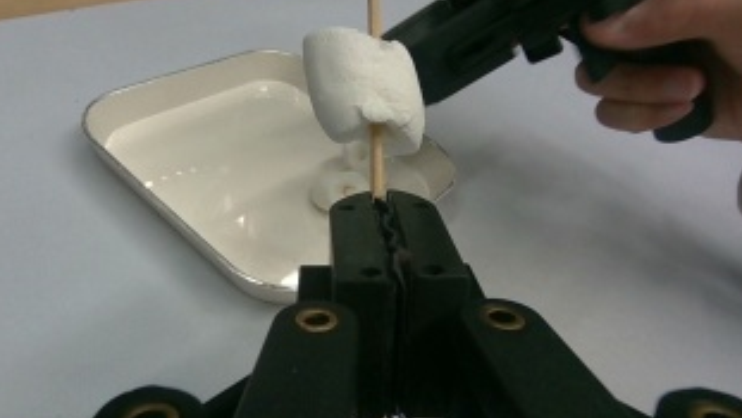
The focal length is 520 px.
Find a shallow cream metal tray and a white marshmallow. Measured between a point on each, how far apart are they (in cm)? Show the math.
Shallow cream metal tray: pixel (208, 134), depth ~ 28.2 cm
White marshmallow: pixel (359, 68), depth ~ 12.6 cm
Offset in the image plane ~ 7.3 cm
Depth offset = 28.2 - 12.6 = 15.6 cm
Total distance = sqrt(offset in the image plane**2 + depth offset**2) = sqrt(7.3**2 + 15.6**2) = 17.2 cm
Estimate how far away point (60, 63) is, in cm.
30.1
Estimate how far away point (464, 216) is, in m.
0.285
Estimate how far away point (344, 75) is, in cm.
12.5
